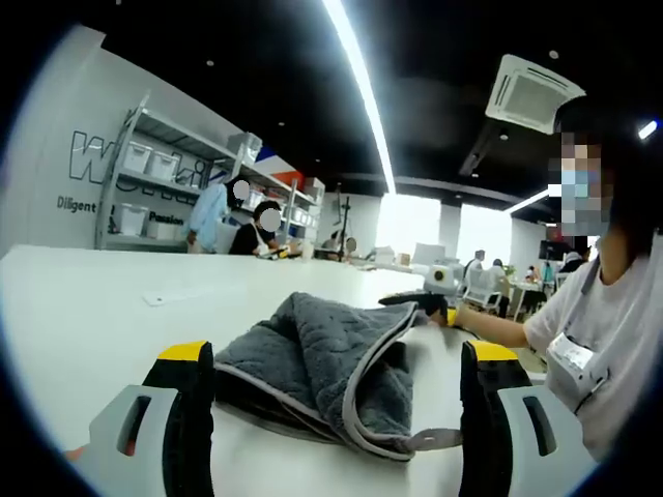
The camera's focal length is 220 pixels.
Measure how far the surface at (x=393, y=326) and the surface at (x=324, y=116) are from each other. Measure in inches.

approximately 139.4 in

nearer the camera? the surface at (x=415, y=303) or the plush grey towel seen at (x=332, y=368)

the plush grey towel seen at (x=332, y=368)

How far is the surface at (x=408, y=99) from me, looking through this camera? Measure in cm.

approximately 231.8 cm

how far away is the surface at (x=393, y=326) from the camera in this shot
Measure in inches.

approximately 8.2 in

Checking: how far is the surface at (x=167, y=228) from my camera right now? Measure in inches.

approximately 69.3 in

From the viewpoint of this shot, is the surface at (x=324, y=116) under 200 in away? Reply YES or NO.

YES

